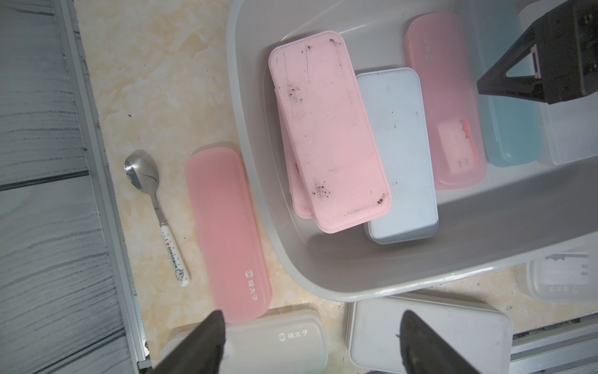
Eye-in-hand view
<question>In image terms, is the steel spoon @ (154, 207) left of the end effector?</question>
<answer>Yes.</answer>
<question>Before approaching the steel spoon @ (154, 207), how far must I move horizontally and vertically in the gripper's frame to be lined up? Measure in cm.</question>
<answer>Left by 20.5 cm and down by 5.5 cm.</answer>
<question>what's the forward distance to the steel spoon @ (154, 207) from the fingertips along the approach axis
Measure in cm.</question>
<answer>About 18.6 cm.</answer>
